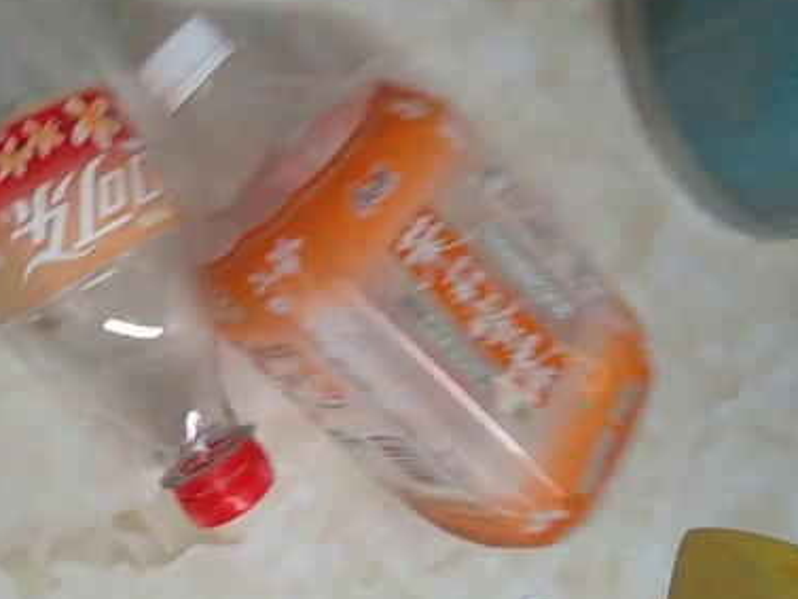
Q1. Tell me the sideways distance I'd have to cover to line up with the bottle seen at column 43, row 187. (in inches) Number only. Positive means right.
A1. -2.8

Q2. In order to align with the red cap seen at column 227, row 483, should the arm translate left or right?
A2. left

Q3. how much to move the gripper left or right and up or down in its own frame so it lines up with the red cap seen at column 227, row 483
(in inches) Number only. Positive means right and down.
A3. (-1.1, 3.6)

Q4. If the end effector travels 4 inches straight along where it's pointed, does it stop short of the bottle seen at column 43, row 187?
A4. Yes

